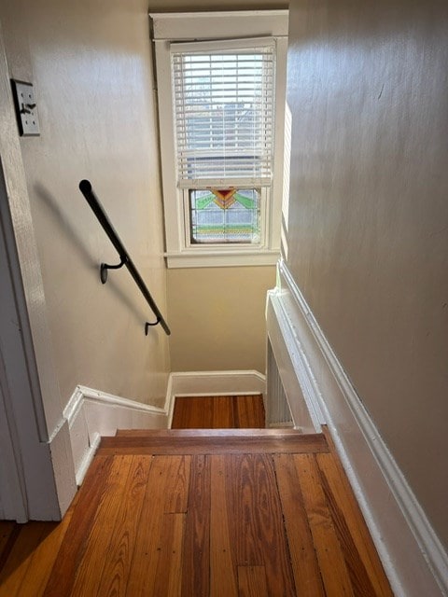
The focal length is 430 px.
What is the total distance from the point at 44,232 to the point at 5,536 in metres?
0.79

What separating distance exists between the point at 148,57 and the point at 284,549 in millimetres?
3134

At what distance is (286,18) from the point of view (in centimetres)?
309

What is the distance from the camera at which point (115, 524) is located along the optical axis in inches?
44.7

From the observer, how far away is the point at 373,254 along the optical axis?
109 cm

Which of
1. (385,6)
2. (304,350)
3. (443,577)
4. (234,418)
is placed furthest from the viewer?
(234,418)

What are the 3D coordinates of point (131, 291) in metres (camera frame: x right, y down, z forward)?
(-0.49, -0.04, 2.24)

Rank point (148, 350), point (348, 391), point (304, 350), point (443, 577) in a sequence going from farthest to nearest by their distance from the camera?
point (148, 350) > point (304, 350) > point (348, 391) > point (443, 577)

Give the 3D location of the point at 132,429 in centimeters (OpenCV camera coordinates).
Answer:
(-42, 60, 195)

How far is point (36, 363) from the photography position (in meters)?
1.02

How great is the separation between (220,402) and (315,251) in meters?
2.61

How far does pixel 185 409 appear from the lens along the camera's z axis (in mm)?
3889

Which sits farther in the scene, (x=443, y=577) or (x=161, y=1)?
(x=161, y=1)

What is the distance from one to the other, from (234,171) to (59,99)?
7.79 ft

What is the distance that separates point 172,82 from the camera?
3.25 m

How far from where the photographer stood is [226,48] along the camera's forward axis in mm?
3180

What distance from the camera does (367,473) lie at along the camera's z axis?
113 cm

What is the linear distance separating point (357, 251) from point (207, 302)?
8.87 ft

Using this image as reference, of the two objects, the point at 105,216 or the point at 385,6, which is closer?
the point at 385,6

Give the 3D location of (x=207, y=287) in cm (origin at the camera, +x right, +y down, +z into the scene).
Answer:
(-15, -10, 381)

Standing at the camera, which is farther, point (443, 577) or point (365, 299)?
point (365, 299)

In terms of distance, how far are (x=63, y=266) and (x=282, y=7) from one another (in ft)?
9.35

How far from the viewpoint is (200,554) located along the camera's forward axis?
1049 millimetres
